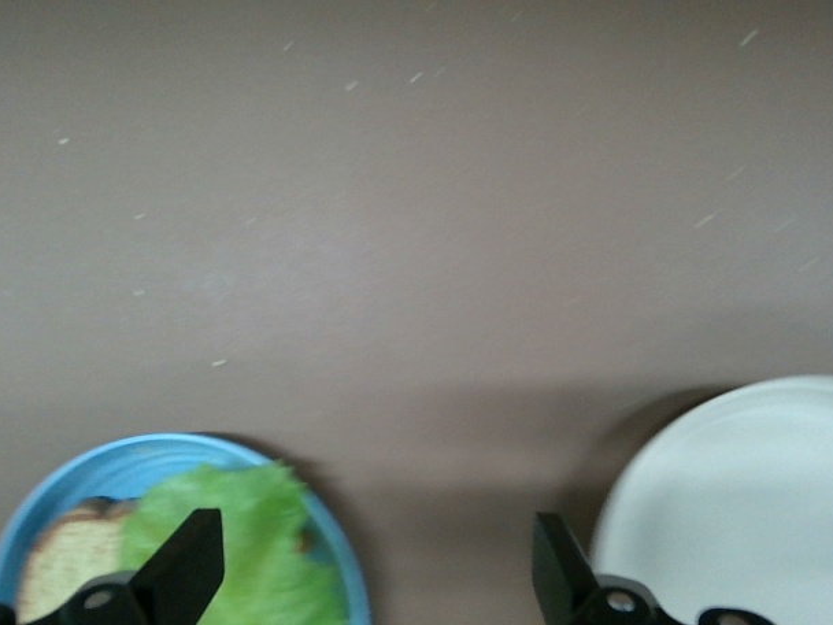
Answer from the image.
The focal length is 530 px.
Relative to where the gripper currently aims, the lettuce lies 5.7 centimeters to the left and 8.4 centimeters down.
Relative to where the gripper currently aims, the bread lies 16.4 centimeters to the left and 6.6 centimeters down.
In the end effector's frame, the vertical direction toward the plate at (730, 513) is down.
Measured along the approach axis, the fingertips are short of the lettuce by 8.3 centimeters.
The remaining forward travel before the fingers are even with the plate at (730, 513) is 9.3 centimeters.
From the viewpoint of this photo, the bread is 27.0 centimeters away.
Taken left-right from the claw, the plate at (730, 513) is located 16.8 centimeters to the right.
